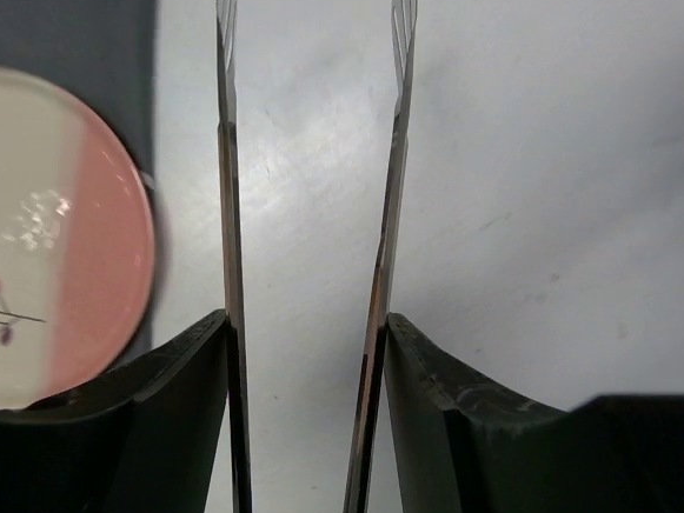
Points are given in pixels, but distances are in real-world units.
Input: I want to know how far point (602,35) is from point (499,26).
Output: 6.0 centimetres.
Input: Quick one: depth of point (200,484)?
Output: 10.8 centimetres.
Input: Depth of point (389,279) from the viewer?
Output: 28.6 centimetres.
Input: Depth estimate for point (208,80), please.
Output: 28.2 centimetres.
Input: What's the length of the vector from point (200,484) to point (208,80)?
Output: 24.2 centimetres.
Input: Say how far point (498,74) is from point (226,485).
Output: 30.9 centimetres.
